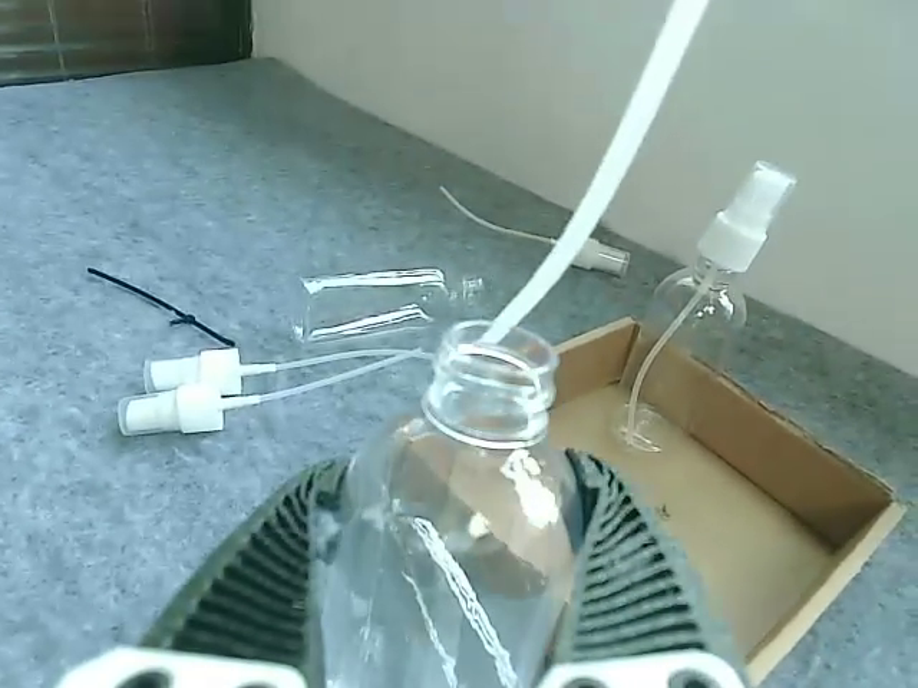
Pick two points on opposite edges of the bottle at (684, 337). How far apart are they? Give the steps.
Actual size ~ 14.9 cm
Edge pixels: (632, 446), (768, 165)
Apparent size = sqrt((768 - 632)**2 + (446 - 165)**2) = 312 px
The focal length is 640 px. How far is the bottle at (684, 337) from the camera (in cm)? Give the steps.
Depth = focal length * actual size / apparent size = 640 * 14.9 / 312 = 30.6 cm
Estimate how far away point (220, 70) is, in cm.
65.4
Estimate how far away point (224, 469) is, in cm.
28.1
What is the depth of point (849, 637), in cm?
26.5
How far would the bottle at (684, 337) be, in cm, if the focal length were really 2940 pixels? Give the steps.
Depth = focal length * actual size / apparent size = 2940 * 14.9 / 312 = 140.4 cm
